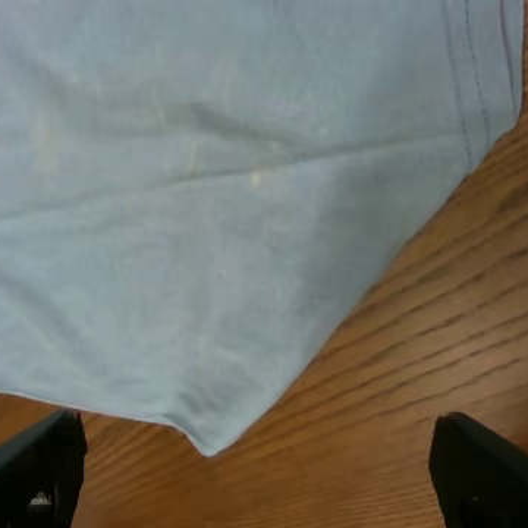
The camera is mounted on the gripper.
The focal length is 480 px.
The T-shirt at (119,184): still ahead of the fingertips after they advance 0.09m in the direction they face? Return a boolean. True
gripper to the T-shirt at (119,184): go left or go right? Left.
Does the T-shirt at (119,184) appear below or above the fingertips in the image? Above.
